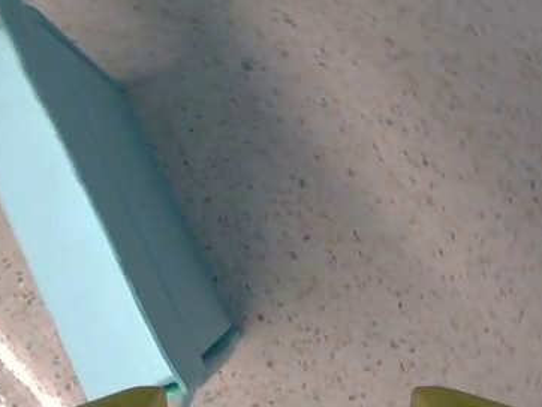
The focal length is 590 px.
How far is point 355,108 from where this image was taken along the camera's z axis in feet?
1.049

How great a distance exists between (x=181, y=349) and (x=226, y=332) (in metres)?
0.093

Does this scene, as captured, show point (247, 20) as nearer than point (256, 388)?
No

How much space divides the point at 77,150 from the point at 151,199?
74 millimetres

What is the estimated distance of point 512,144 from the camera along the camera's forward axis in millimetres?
315

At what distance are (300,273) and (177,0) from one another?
0.167m

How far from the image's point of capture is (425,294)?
0.308 m

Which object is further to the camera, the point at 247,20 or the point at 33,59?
the point at 247,20

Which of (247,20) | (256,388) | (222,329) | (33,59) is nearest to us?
(33,59)

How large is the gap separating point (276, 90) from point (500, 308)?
0.549 feet

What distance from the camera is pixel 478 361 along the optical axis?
0.304 meters

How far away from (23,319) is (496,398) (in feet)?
0.824

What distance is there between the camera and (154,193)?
10.98 inches

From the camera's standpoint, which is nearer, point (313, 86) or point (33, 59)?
point (33, 59)

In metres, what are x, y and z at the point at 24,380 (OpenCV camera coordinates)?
(-0.129, 0.093, 0.308)

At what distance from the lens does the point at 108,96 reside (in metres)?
0.286

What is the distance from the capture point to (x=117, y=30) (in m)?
0.328

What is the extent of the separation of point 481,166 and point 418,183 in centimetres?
3.5

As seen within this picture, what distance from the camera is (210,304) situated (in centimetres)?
27.6

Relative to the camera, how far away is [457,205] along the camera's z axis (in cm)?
31.3

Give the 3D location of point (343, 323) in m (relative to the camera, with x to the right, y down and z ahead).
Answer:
(0.038, 0.063, 0.307)

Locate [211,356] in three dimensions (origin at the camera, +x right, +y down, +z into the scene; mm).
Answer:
(-24, 61, 235)

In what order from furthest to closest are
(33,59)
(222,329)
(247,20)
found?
(247,20) > (222,329) > (33,59)
